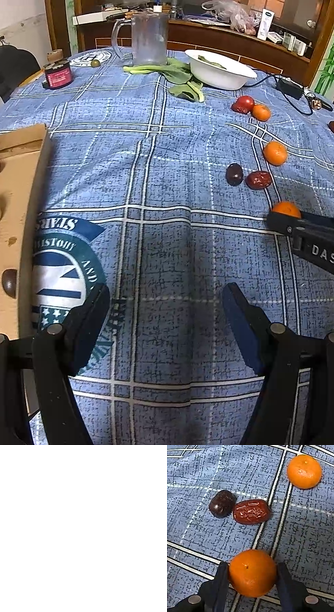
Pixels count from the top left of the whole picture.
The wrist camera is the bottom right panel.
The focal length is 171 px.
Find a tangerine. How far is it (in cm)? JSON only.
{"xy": [304, 471], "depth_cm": 14.2}
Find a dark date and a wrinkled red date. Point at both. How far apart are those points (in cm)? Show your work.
Dark date: at (222, 503), depth ≈ 14.9 cm
Wrinkled red date: at (252, 512), depth ≈ 13.8 cm
Difference across the image ≈ 2.8 cm
Depth difference = 14.9 - 13.8 = 1.1 cm
Total distance = √(difference across the image² + depth difference²) = √(2.8² + 1.1²) = 3.0 cm
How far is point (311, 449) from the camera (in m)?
0.175
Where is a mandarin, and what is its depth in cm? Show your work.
Pixel: (252, 572)
Edge pixels: (228, 573), (277, 573)
Size in pixels = 277 - 228 = 49 px
Actual size ≈ 3.2 cm
Distance from the camera = focal length × actual size / size in pixels = 171 × 3.2 / 49 = 11.2 cm
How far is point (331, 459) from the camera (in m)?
0.169
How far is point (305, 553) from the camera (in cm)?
12.9
